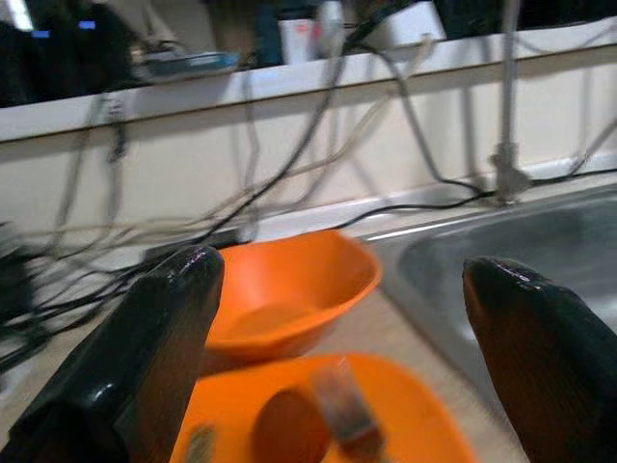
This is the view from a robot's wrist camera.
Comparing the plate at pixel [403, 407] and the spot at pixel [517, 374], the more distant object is the plate at pixel [403, 407].
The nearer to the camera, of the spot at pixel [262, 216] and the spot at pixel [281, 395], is the spot at pixel [281, 395].
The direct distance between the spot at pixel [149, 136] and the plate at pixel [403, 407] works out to 456 mm.
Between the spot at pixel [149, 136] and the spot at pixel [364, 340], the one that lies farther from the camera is the spot at pixel [149, 136].
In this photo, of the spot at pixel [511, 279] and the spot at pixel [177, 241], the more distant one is the spot at pixel [177, 241].
